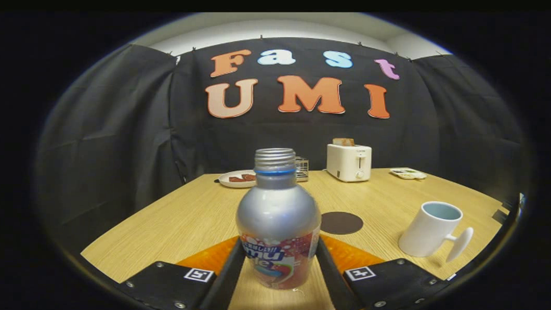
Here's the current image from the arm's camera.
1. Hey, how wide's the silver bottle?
6.0 cm
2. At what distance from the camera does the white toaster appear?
52.1 cm
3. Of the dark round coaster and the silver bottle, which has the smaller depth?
The silver bottle
